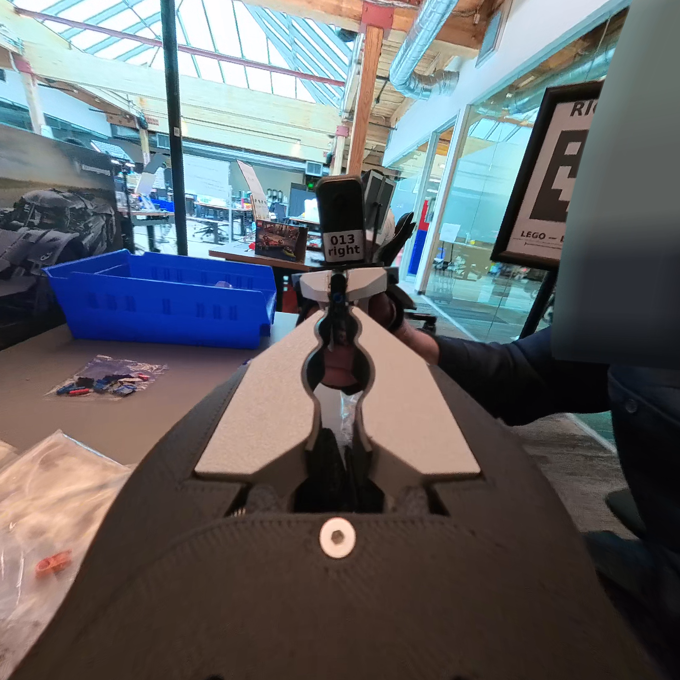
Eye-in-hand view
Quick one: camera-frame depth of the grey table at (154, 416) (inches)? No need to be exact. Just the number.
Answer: 12
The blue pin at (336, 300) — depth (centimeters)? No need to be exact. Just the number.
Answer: 15
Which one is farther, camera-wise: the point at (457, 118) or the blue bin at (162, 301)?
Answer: point at (457, 118)
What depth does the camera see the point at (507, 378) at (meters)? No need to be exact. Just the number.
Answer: 0.37
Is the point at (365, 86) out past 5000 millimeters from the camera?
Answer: No
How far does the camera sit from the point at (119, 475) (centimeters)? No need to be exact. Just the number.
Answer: 19
